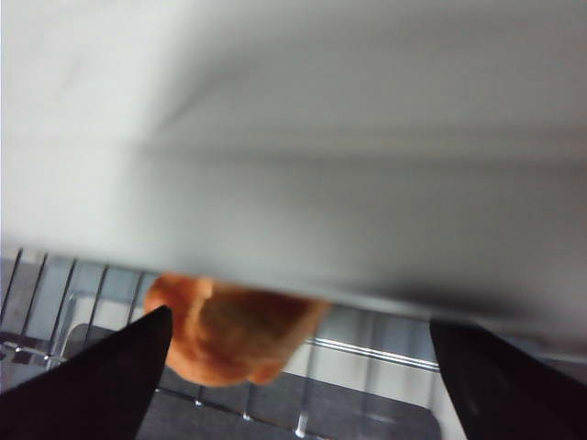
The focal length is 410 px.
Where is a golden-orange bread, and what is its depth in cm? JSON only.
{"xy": [237, 334], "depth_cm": 14.0}
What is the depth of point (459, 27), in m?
0.116
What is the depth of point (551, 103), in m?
0.105
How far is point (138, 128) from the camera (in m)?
0.156
